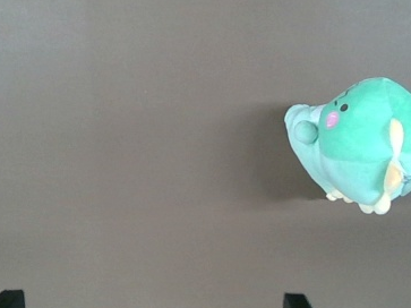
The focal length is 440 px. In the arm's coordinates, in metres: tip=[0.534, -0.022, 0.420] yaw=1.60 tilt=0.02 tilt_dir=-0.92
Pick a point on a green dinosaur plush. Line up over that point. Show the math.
Green dinosaur plush: pixel (364, 143)
Where the gripper would land: (182, 148)
Error right in the image ≈ 0.172 m
Error up in the image ≈ 0.027 m
Image right, in the arm's axes = (cos(yaw), sin(yaw)) = (cos(1.60), sin(1.60)) = (-0.029, 1.000)
Image up, in the arm's axes = (-sin(yaw), cos(yaw)) = (-1.000, -0.029)
Move = error right * image right + error up * image up = 0.172 * (-0.029, 1.000) + 0.027 * (-1.000, -0.029) = (-0.032, 0.171) m
Target = tip + move = (0.534, -0.022) + (-0.032, 0.171) = (0.502, 0.149) m
Distance to move = sqrt((-0.032)^2 + 0.171^2) = 0.174 m
Lined up before the move (within 0.02 m)? 0.174 >= 0.02, so no
